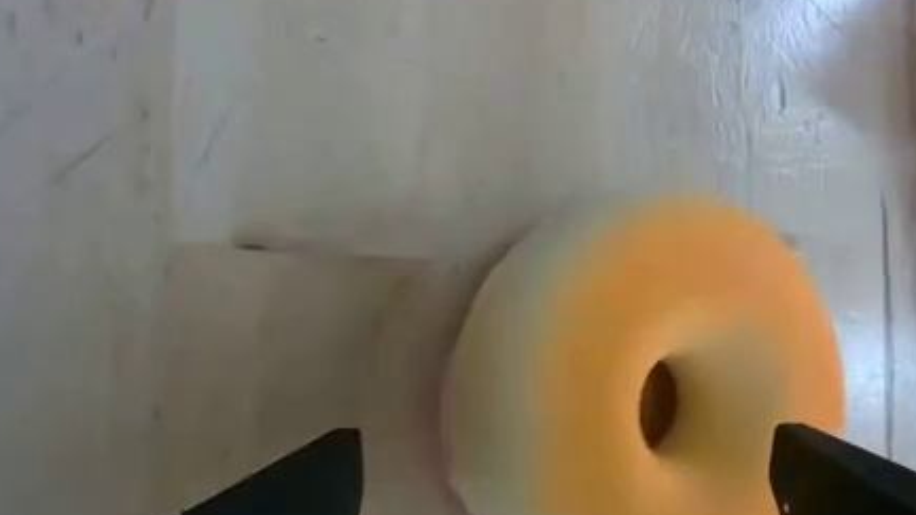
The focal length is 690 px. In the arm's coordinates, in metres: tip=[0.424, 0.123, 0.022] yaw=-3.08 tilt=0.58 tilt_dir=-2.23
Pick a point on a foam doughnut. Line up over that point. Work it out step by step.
Foam doughnut: pixel (643, 350)
Where the gripper would land: (576, 464)
Error right in the picture ≈ 0.014 m
Error up in the picture ≈ 0.019 m
Picture right, in the arm's axes = (cos(yaw), sin(yaw)) = (cos(-3.08), sin(-3.08)) = (-0.998, -0.062)
Picture up, in the arm's axes = (-sin(yaw), cos(yaw)) = (0.062, -0.998)
Move = error right × picture right + error up × picture up = 0.014 × (-0.998, -0.062) + 0.019 × (0.062, -0.998) = (-0.013, -0.020) m
New position = tip + move = (0.424, 0.123) + (-0.013, -0.020) = (0.411, 0.103) m
Distance to move = √((-0.013)² + (-0.020)²) = 0.024 m
Lined up already (within 0.02 m)? 0.024 ≥ 0.02, so no
